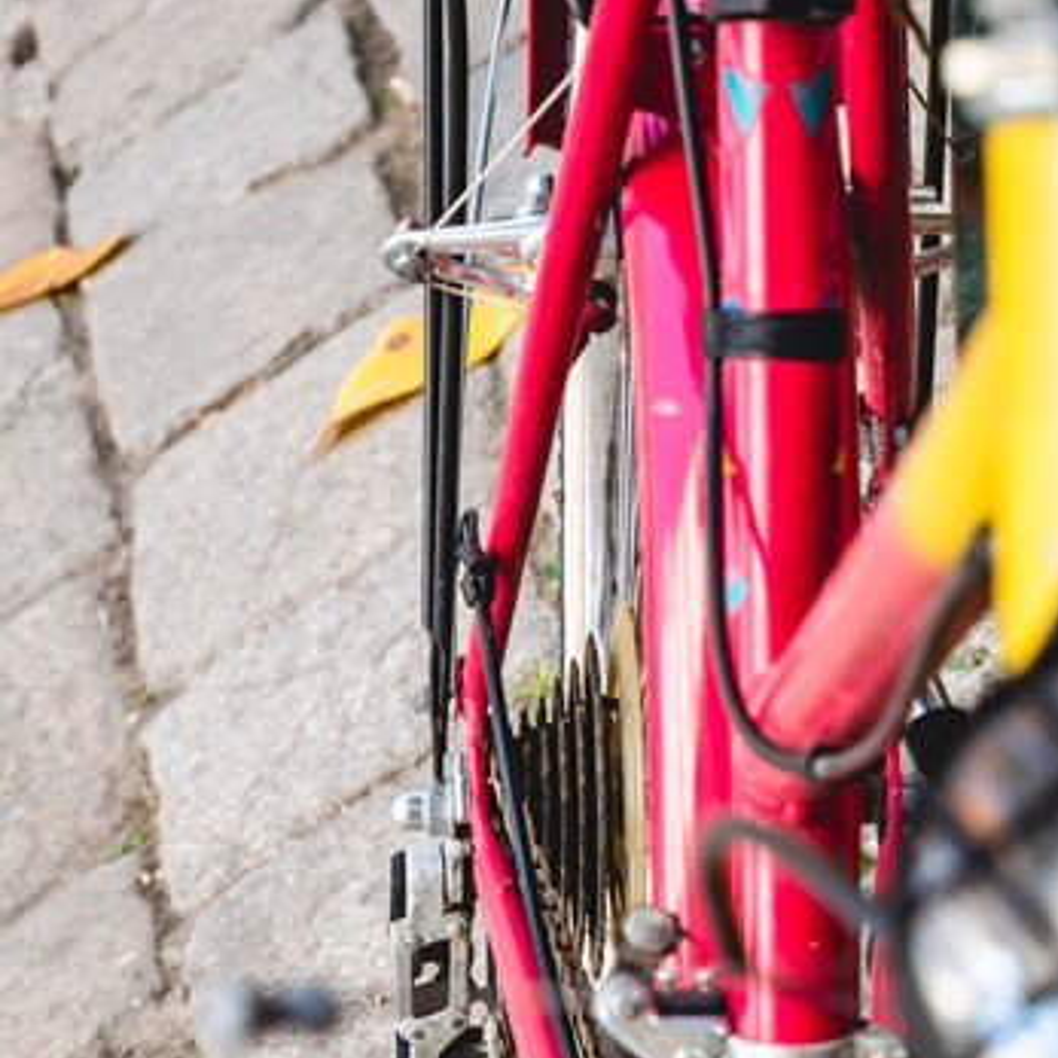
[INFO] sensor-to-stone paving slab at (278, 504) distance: 161 centimetres
